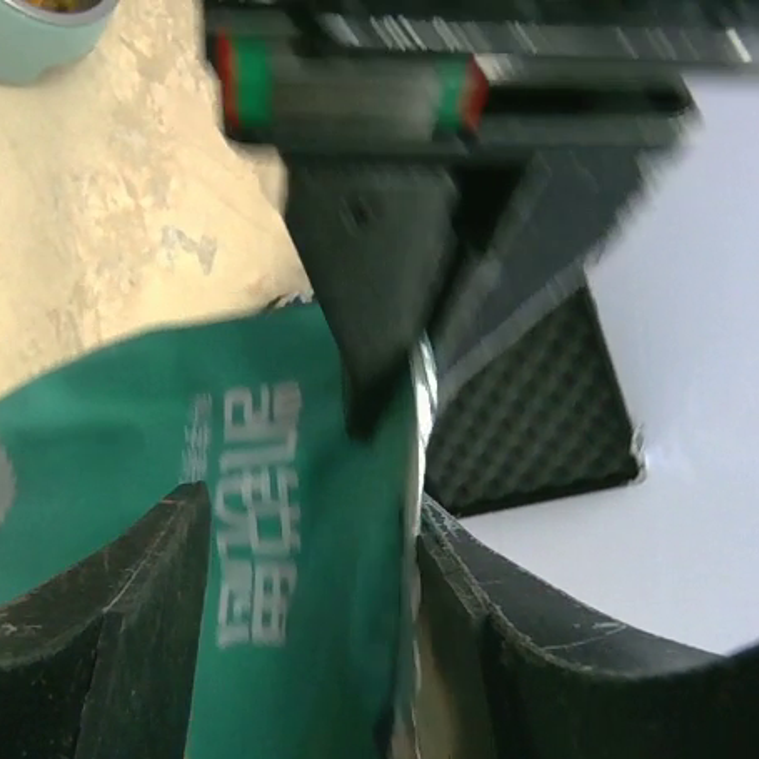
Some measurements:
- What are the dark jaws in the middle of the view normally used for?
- Gripping and holding objects
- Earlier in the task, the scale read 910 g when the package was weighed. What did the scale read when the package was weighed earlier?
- 910 g
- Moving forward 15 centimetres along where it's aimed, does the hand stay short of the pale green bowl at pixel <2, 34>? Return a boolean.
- True
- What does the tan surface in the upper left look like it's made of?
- Possibly stone or stone-look material
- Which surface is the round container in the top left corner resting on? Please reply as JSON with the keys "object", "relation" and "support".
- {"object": "round container", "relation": "on", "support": "tan mottled surface"}
